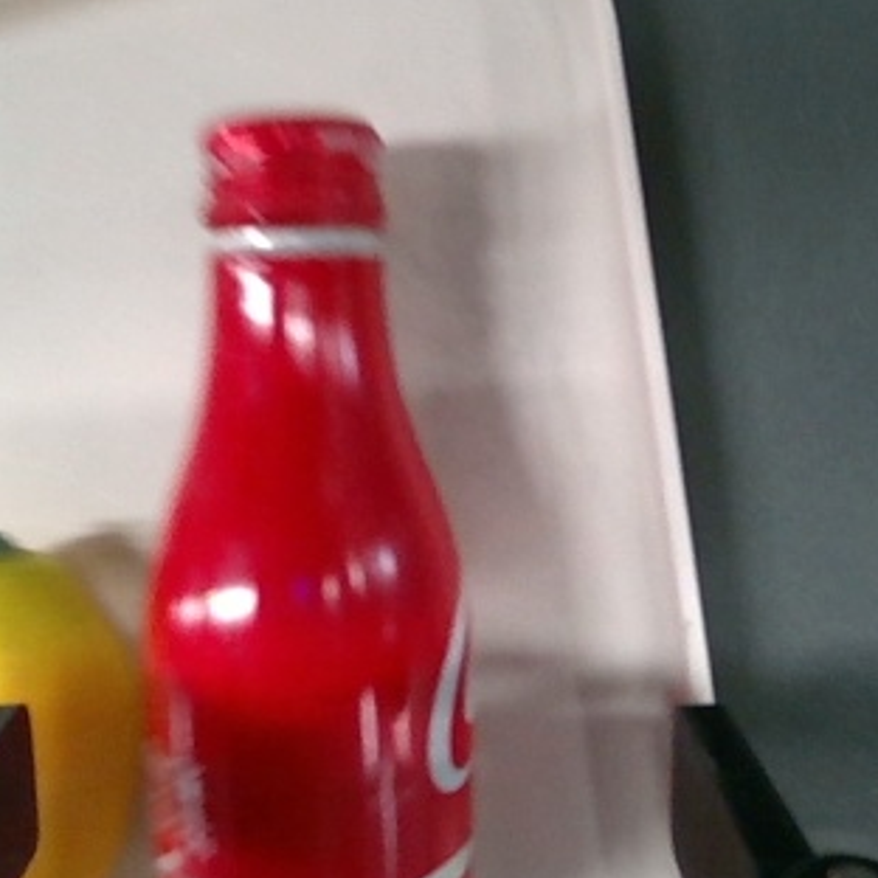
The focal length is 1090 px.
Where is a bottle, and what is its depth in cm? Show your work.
Position in the image: (305, 612)
Edge pixels: (153, 581), (457, 567)
Size in the image = √((457 − 153)² + (581 − 567)²) = 304 px
Actual size ≈ 4.7 cm
Depth = focal length × actual size ÷ size in the image = 1090 × 4.7 ÷ 304 = 16.9 cm
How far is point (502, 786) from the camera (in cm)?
20.5
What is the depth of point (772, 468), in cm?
19.2
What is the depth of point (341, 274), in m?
0.167
